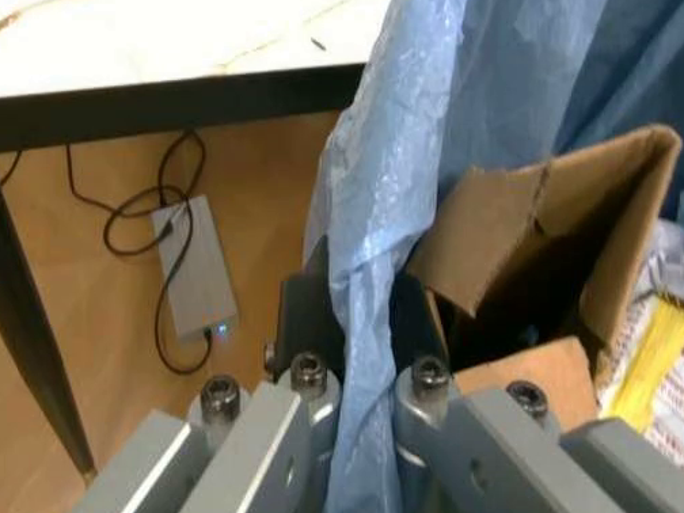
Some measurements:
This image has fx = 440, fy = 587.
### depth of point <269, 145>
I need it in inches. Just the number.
46.7

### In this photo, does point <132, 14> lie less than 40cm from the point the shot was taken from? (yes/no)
yes

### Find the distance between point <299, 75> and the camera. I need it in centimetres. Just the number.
24.5

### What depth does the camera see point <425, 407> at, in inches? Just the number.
3.7

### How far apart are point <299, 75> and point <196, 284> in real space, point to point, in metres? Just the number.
0.774

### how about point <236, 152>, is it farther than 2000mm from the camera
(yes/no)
no

